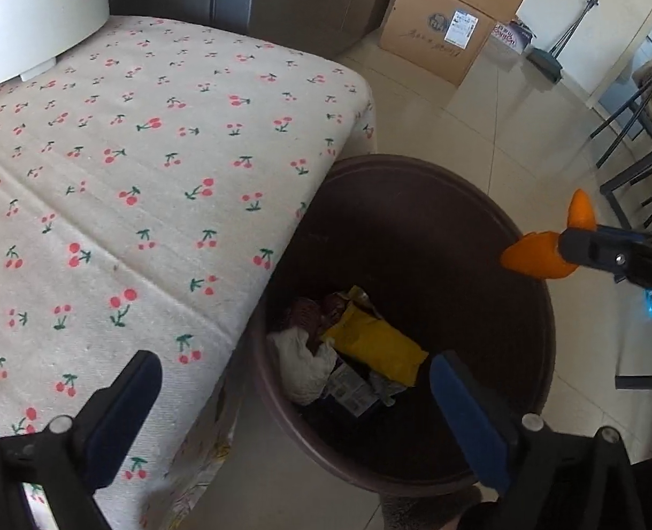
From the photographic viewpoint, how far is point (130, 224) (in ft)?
0.482

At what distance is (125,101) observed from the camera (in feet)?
0.625

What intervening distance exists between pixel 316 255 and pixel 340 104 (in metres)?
0.182

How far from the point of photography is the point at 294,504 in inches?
14.40

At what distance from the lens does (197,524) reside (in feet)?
1.032

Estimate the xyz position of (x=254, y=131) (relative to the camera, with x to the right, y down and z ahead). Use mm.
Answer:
(-45, -87, 199)

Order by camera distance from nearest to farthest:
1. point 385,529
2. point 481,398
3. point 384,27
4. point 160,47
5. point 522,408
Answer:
point 481,398, point 522,408, point 160,47, point 385,529, point 384,27

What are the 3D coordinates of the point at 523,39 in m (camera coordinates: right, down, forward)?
(1.365, -1.474, 1.501)

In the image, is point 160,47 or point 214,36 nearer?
point 160,47

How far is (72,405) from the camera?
100 mm

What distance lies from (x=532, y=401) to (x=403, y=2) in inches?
43.59

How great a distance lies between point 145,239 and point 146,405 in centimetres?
8.9

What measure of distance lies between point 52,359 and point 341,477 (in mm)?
158

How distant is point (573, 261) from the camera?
0.138 meters

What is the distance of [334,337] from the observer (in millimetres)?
403

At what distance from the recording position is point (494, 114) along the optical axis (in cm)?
97.2

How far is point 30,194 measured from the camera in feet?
0.452

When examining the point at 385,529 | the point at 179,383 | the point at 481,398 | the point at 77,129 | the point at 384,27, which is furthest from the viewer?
the point at 384,27

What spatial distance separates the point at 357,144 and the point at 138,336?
0.245m

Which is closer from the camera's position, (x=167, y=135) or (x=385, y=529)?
(x=167, y=135)

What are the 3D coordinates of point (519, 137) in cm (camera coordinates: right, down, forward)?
(69.4, -44.1, 95.4)

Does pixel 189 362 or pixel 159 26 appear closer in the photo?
pixel 189 362

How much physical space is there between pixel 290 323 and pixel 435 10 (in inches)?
40.72
